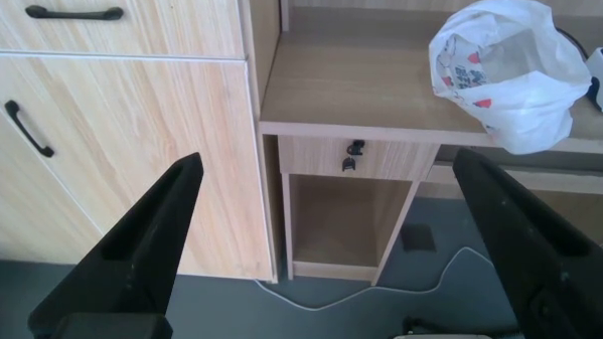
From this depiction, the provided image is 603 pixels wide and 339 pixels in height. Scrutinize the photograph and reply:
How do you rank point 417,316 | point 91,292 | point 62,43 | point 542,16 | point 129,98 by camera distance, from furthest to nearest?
point 417,316
point 542,16
point 129,98
point 62,43
point 91,292

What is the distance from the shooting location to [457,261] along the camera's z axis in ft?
3.745

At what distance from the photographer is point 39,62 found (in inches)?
19.53

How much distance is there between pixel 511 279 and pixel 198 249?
881 mm

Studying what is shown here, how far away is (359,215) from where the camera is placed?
1.118 m

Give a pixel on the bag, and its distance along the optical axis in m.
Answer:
(506, 63), 0.689 m

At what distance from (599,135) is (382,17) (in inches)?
20.07

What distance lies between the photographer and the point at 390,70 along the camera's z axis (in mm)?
675

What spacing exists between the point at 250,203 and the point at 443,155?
1.350 ft

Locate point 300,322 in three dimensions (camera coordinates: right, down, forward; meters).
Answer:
(-0.005, 0.471, 1.010)

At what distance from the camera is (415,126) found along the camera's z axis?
568 millimetres

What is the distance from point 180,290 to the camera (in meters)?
1.058

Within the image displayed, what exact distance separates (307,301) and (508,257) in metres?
1.030

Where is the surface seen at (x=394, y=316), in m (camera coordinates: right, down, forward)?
(0.285, 0.457, 1.027)

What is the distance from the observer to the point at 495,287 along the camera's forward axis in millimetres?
1090

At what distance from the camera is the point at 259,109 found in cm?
57.0

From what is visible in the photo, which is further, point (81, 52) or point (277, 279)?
point (277, 279)

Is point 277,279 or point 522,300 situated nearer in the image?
point 522,300
